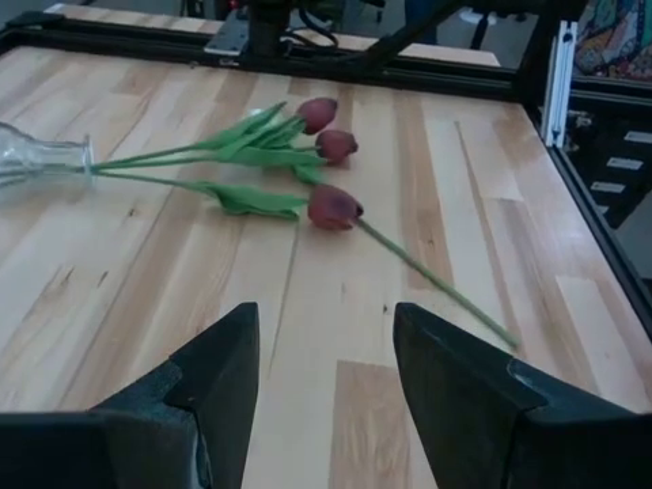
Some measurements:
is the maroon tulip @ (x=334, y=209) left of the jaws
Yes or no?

no

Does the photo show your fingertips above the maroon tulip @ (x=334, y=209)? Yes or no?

no

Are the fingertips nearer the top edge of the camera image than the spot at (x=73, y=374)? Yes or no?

yes

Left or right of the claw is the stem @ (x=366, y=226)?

right

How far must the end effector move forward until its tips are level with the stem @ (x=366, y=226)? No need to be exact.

28 cm

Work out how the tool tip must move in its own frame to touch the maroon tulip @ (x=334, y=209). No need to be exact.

3 cm right; 4 cm down; 27 cm forward

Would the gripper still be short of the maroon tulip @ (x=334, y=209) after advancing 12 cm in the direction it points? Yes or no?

yes

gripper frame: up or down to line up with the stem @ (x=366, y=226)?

down

